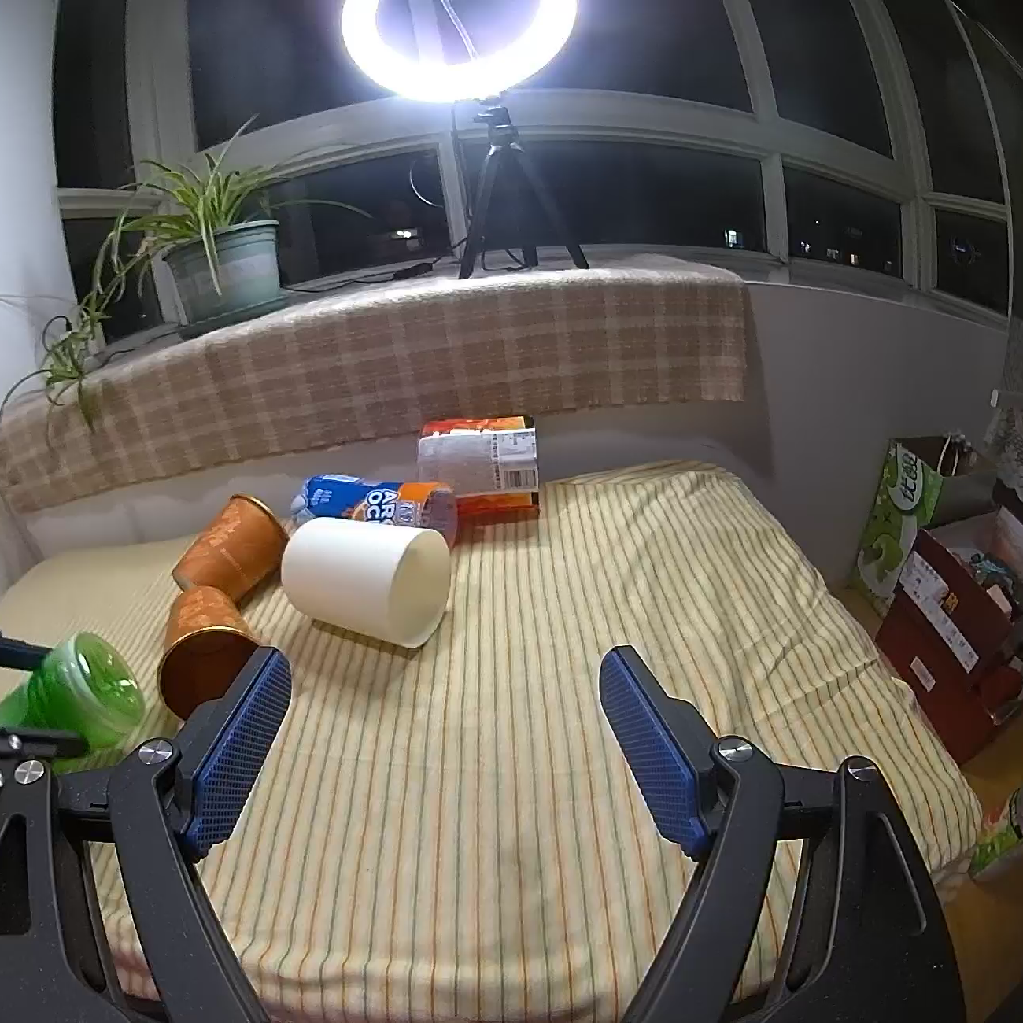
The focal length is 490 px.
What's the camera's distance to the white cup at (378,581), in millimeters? about 269 mm
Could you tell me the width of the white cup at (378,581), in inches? about 2.7 in
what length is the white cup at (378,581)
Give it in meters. about 0.111 m
